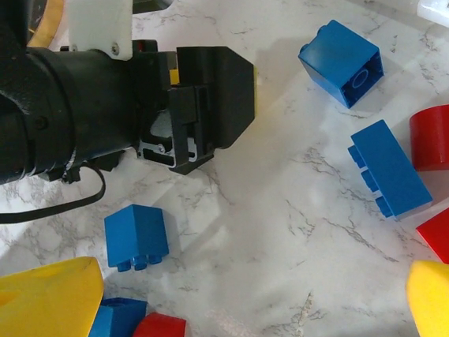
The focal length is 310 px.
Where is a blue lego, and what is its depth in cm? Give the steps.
Pixel: (341, 60)
Opposite edges: (316, 36), (370, 88)
Size in pixels = sqrt((370 - 316)^2 + (88 - 36)^2) = 75 px
Real size ≈ 4.8 cm
Distance from the camera = focal length * real size / size in pixels = 310 * 4.8 / 75 = 19.8 cm
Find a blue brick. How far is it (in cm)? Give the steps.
Pixel: (136, 234)
Opposite edges: (105, 240), (166, 234)
Size in pixels = sqrt((166 - 105)^2 + (240 - 234)^2) = 61 px
Real size ≈ 4.4 cm
Distance from the camera = focal length * real size / size in pixels = 310 * 4.4 / 61 = 22.4 cm
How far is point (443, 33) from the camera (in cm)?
19.1
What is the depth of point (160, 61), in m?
0.151
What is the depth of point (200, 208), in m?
0.240
